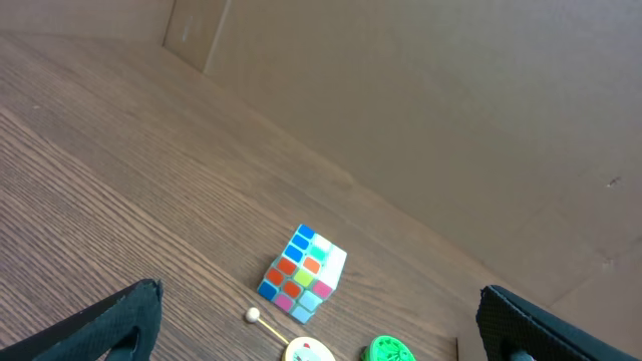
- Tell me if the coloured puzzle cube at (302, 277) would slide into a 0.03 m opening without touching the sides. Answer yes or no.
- No.
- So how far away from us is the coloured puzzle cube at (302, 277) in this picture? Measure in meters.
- 0.284 m.
